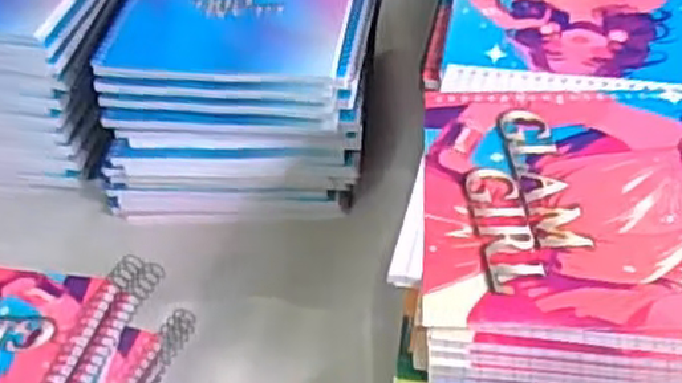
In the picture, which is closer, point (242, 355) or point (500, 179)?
point (500, 179)

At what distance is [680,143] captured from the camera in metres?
0.423

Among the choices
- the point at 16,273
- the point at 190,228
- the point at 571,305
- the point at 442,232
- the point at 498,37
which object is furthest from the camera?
the point at 190,228

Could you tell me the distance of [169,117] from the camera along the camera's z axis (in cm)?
59.5

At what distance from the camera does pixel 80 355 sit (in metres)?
0.472

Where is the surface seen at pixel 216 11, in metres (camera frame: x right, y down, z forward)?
(-0.081, -0.118, 0.619)

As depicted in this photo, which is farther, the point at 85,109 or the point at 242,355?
the point at 85,109

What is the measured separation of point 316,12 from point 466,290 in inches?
11.47

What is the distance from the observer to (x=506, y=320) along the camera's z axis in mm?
359

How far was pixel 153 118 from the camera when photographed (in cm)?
59.5

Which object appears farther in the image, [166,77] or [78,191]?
[78,191]

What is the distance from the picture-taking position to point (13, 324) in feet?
1.600

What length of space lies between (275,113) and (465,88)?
0.149m

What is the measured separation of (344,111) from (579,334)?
0.271m

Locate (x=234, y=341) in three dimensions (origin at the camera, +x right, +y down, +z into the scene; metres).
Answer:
(-0.062, 0.087, 0.555)

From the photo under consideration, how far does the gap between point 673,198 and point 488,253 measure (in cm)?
8.4

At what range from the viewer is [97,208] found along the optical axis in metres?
0.653

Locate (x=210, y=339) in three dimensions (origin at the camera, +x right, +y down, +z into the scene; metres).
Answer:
(-0.076, 0.086, 0.555)

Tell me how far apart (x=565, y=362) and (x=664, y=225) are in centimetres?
7.2

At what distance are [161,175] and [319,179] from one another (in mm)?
103

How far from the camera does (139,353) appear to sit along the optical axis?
19.73 inches

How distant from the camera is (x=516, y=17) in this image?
587mm

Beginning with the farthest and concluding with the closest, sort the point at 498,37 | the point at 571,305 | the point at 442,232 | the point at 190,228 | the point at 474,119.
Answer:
the point at 190,228, the point at 498,37, the point at 474,119, the point at 442,232, the point at 571,305
